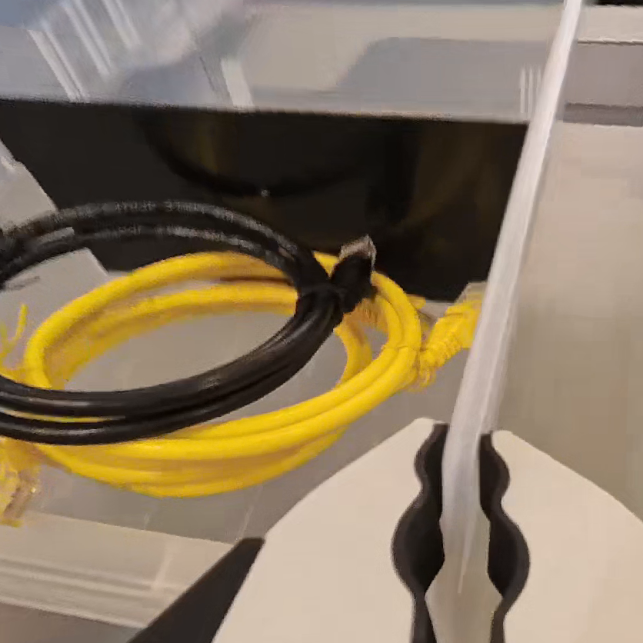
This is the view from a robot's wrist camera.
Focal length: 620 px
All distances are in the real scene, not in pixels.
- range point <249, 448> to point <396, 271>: 110 millimeters
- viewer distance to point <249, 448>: 168 millimeters
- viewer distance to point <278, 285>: 244 millimeters
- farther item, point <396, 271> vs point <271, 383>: point <396, 271>
